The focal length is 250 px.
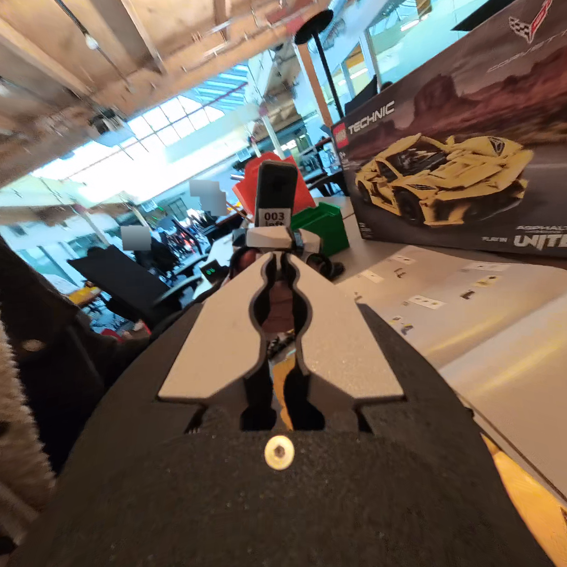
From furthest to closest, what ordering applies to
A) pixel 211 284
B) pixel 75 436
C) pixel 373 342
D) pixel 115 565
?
pixel 211 284 → pixel 75 436 → pixel 373 342 → pixel 115 565

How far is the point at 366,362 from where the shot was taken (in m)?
0.073

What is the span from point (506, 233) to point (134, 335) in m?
3.372

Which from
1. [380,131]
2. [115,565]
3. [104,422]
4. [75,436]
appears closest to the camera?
[115,565]

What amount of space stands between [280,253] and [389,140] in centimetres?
37.7

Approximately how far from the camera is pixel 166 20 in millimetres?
3578

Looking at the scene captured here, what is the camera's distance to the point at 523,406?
0.170m

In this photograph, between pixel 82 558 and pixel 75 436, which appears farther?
pixel 75 436

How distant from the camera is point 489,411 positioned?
174 millimetres

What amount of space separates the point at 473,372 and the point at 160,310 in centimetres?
113.0

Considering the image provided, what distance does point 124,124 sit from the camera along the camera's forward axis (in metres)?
4.035

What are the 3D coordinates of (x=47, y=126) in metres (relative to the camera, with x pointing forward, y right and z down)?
(3.953, -3.775, -2.506)

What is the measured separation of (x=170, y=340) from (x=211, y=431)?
0.035 metres

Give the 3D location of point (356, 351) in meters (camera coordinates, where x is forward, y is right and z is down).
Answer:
(0.076, 0.023, 0.021)

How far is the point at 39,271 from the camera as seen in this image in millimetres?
4816

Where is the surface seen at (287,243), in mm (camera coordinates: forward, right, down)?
(156, 3, -25)

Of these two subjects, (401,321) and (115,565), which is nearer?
(115,565)

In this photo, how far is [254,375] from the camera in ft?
0.229

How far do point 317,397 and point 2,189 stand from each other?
688.3 centimetres

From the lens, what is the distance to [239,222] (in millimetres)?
3246

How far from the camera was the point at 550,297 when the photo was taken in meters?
0.239

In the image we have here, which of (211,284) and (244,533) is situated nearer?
(244,533)

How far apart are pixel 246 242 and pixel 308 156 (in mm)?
5070
